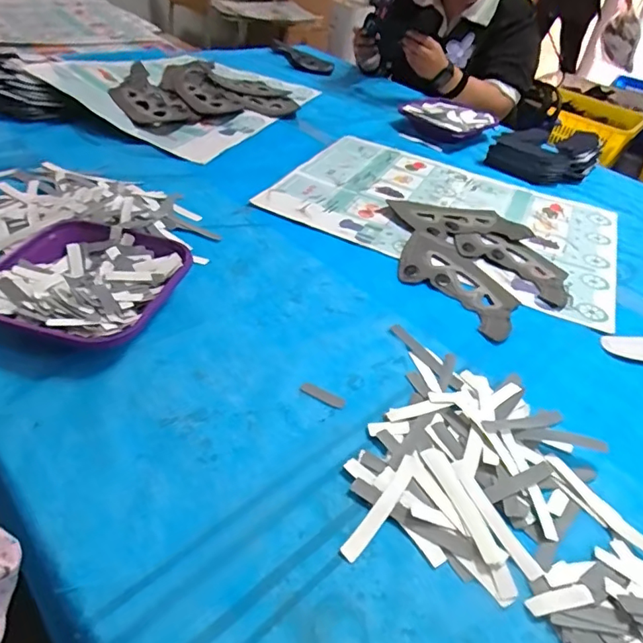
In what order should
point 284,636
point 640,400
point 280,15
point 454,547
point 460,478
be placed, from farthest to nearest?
point 280,15 → point 640,400 → point 460,478 → point 454,547 → point 284,636

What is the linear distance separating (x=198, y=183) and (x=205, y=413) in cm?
46.8

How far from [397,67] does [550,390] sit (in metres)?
1.174

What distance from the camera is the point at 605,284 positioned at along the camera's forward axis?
2.343ft

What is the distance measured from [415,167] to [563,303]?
0.428 meters

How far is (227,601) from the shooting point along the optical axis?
0.350 metres

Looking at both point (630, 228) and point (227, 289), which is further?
point (630, 228)

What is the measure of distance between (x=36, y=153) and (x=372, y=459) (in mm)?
729

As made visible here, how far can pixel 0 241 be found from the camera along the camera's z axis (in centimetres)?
60.8

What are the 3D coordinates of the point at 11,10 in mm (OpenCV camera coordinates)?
(-945, -947, 1538)

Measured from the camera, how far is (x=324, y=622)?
1.138 feet

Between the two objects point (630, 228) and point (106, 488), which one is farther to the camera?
point (630, 228)

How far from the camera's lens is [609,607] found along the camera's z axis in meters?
0.364

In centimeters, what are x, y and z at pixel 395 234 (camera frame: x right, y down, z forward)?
(11.0, -12.9, 74.9)

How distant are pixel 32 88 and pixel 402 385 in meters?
0.895

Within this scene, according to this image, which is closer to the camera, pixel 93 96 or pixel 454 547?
pixel 454 547

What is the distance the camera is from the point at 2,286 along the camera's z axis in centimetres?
51.5

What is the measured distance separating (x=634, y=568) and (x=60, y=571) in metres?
0.428

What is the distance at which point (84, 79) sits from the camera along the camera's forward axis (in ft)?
3.163

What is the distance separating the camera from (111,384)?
0.475m

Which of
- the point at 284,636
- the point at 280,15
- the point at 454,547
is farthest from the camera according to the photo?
the point at 280,15

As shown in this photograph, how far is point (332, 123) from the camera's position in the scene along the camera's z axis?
1.063m

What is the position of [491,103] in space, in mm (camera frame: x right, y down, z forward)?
(439, -564, 1305)
